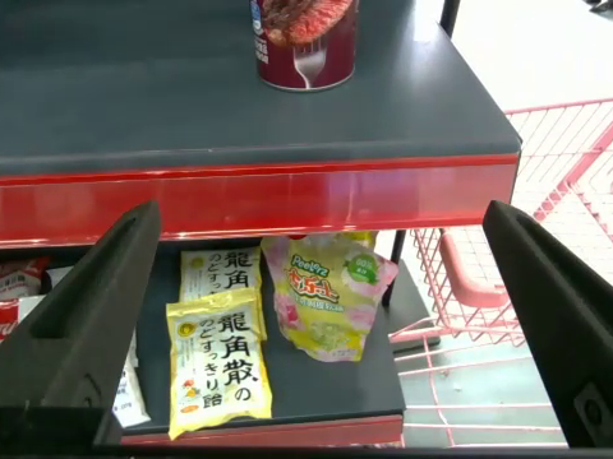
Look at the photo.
What depth would a depth sensor at the camera report for the point at 77,356? In cm, please. No need to be exact. Say it as you would aloud.
Seven centimetres.
Depth-wise, how much farther is the point at 316,77 than the point at 102,316? In cm, please. No need to be exact. Say it as you would aloud.
Eighteen centimetres.
If I'm looking through this camera, how far away is the point at 193,418? In cm, please. No need to be exact. Say it as you would aloud.
Forty-three centimetres.
